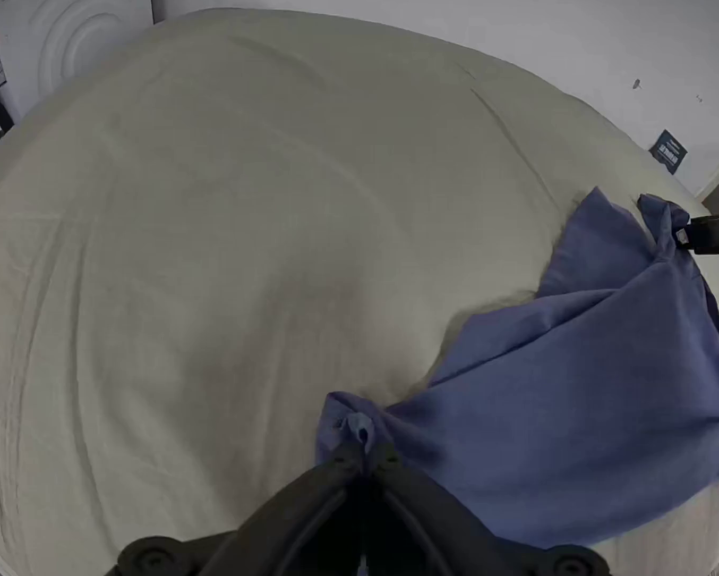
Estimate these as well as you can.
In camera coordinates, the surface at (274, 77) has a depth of 284 mm.
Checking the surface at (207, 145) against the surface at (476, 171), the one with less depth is the surface at (207, 145).
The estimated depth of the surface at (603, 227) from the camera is 233 mm.
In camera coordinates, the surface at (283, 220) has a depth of 175 mm.
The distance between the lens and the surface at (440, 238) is 187 mm.
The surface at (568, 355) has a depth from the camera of 154 mm.
